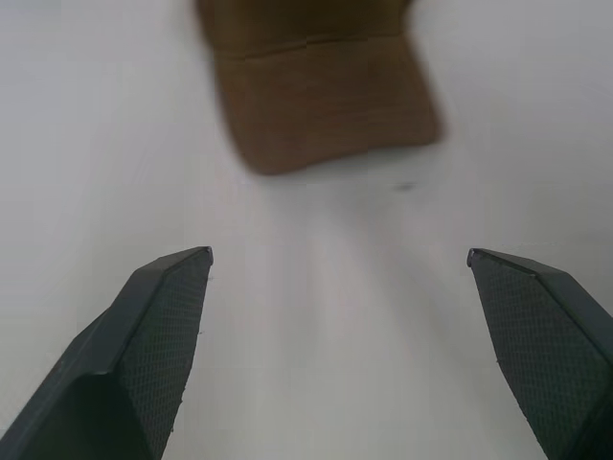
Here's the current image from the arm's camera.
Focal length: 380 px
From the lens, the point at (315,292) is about 20.8 cm away.
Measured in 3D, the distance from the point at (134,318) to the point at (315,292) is 15.1 cm.
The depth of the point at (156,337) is 6.7 cm.
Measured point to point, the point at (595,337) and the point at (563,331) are 0.6 cm apart.
